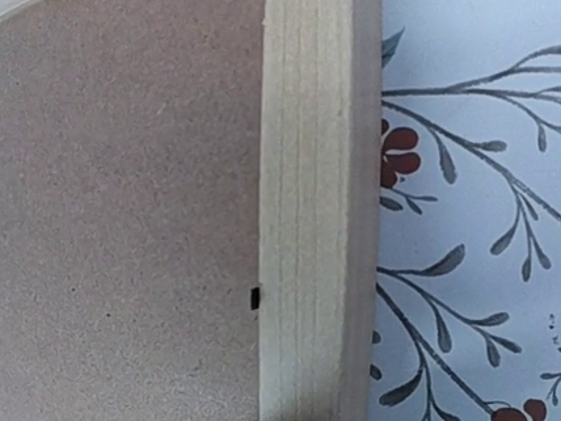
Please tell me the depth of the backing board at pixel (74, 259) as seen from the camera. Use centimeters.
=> 12.9
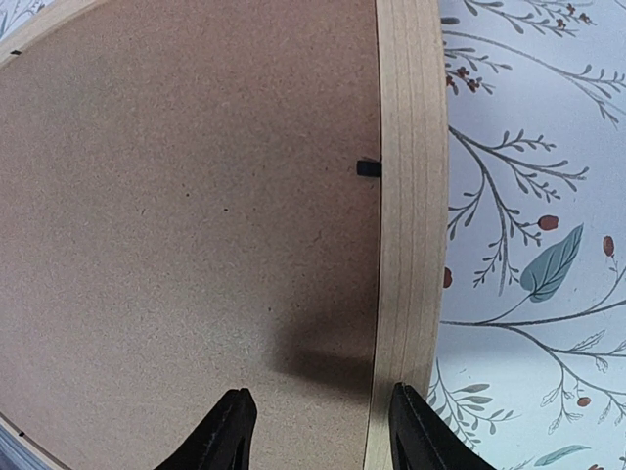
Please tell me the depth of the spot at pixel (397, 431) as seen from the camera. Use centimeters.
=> 8.7
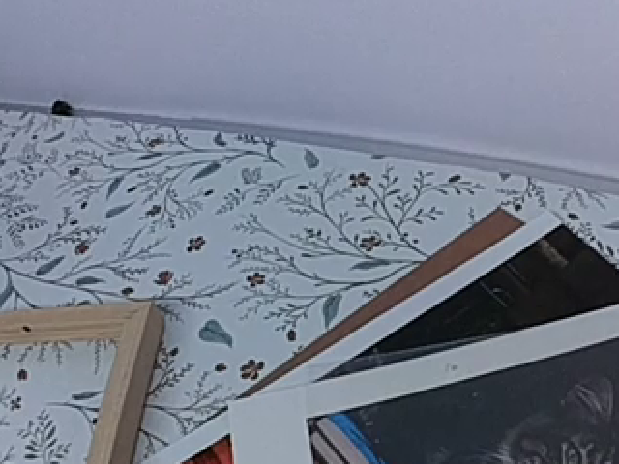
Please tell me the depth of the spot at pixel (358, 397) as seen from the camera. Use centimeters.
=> 40.4
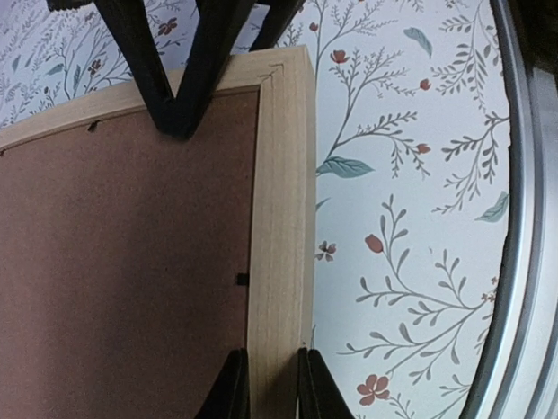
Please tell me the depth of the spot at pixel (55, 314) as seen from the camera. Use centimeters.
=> 12.9
